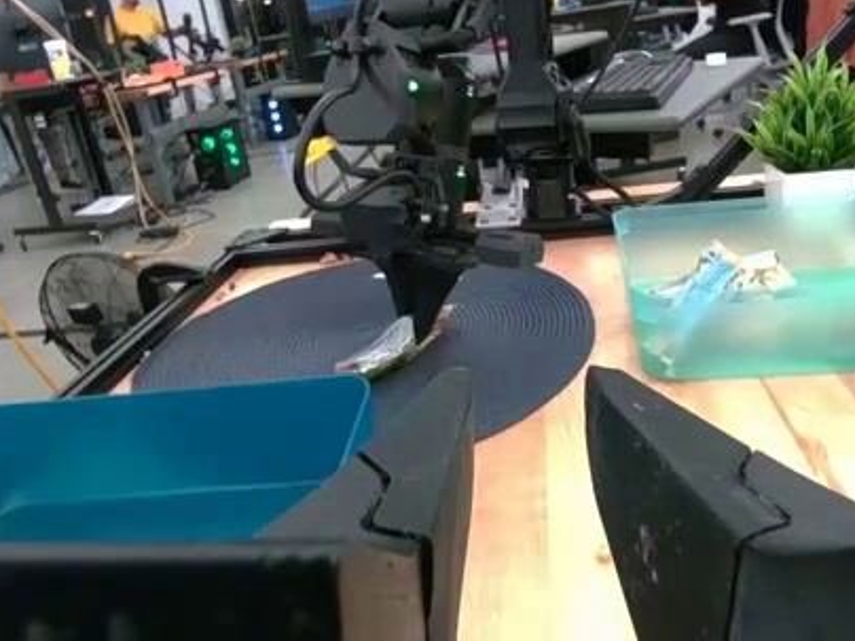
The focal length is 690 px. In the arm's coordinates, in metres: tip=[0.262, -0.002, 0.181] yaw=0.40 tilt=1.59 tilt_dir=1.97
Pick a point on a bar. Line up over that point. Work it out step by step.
Bar: pixel (392, 350)
Going straight down, the gripper lands: below the picture
Gap right in the picture: about -0.084 m
Gap up in the picture: about 0.374 m
Picture right, in the arm's axes = (cos(yaw), sin(yaw)) = (cos(0.40), sin(0.40)) = (0.921, 0.389)
Picture up, in the arm's axes = (-sin(yaw), cos(yaw)) = (-0.389, 0.921)
Move = gap right * picture right + gap up * picture up = -0.084 * (0.921, 0.389) + 0.374 * (-0.389, 0.921) = (-0.223, 0.312) m
Target = tip + move = (0.262, -0.002) + (-0.223, 0.312) = (0.039, 0.310) m
Distance to move = sqrt((-0.223)^2 + 0.312^2) = 0.384 m
Lined up before the move (within 0.02 m)? 0.384 >= 0.02, so no
